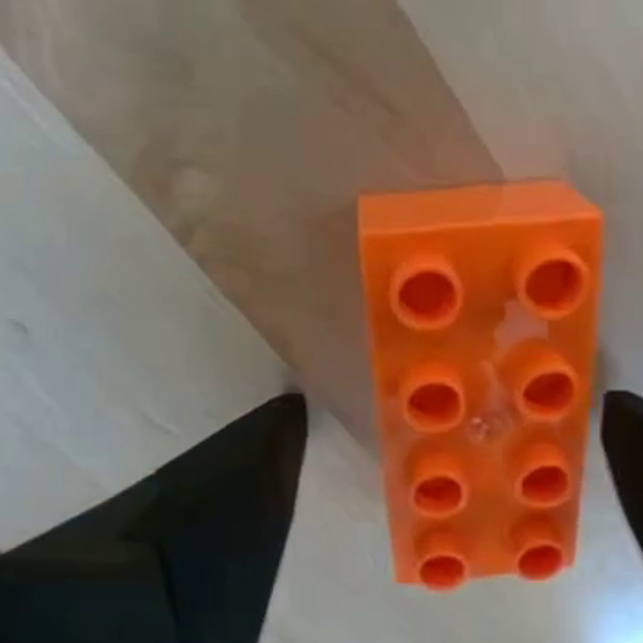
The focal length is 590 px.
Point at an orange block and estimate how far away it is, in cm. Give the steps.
Pixel: (481, 377)
Opposite edges: (375, 394), (593, 375)
Apparent size = √((593 − 375)² + (394 − 375)²) = 219 px
Real size ≈ 3.0 cm
Distance from the camera = focal length × real size / apparent size = 590 × 3.0 / 219 = 8.1 cm
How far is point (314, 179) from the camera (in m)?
0.088
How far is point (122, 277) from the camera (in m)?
0.092
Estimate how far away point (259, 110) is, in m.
0.083
